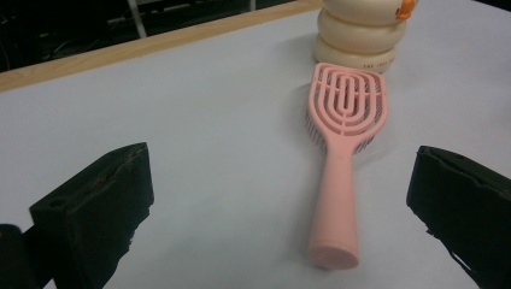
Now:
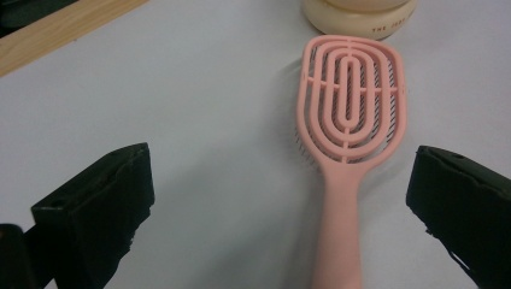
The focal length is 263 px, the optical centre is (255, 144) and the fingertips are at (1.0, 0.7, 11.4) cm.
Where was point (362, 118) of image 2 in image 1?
[355, 109]
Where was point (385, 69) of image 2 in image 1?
[372, 83]
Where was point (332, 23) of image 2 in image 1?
[334, 60]
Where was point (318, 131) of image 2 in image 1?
[324, 113]
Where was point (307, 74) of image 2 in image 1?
[317, 79]
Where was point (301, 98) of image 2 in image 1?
[312, 91]
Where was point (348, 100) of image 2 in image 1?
[346, 97]
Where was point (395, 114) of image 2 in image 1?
[380, 108]
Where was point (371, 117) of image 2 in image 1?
[362, 108]
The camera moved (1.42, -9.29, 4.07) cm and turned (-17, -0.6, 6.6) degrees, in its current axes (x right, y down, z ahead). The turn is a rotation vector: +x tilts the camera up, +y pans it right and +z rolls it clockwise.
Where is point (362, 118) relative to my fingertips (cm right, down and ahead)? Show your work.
Same point in image 1: (355, 109)
Lens distortion: small
Without the rotation = (355, 109) rotated by (17, 0.6, -6.6) degrees = (358, 10)
Parallax in y = 10 − 118 = -108 px
Pixels from centre = 10 − 144 = -134 px
Depth = (focal length × move down − pixels from centre × move ahead) ÷ parallax = (263 × (-9.29) − (-134) × 4.07) ÷ (-108) = (-2443.27 − (-545.38)) ÷ (-108) = -1897.89 ÷ (-108) = 17.6 cm
Right of the camera = (x − centre x) × depth ÷ focal length = (362 − 255) × 17.6 ÷ 263 = 7.2 cm
Down from the camera = (y − centre y) × depth ÷ focal length = (118 − 144) × 17.6 ÷ 263 = -1.7 cm
From the fingertips = (right, down, depth) − fingertips = (7.2, -1.7, 17.6) − (1.0, 0.7, 11.4) = (6.2, -2.4, 6.2) cm
If I closed now, would that point be between the fingertips? no
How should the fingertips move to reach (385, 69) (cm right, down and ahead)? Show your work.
Same point in image 1: (372, 83)
Lens distortion: small
Without the rotation = (372, 83) rotated by (17, 0.6, -6.6) degrees = (378, -25)
Parallax in y = -25 − 69 = -94 px
Pixels from centre = -25 − 144 = -169 px
Depth = (focal length × move down − pixels from centre × move ahead) ÷ parallax = (263 × (-9.29) − (-169) × 4.07) ÷ (-94) = (-2443.27 − (-687.83)) ÷ (-94) = -1755.44 ÷ (-94) = 18.7 cm
Right of the camera = (x − centre x) × depth ÷ focal length = (385 − 255) × 18.7 ÷ 263 = 9.2 cm
Down from the camera = (y − centre y) × depth ÷ focal length = (69 − 144) × 18.7 ÷ 263 = -5.3 cm
From the fingertips = (right, down, depth) − fingertips = (9.2, -5.3, 18.7) − (1.0, 0.7, 11.4) = (8.2, -6.0, 7.3) cm
If I closed now, would that point be between the fingertips? no
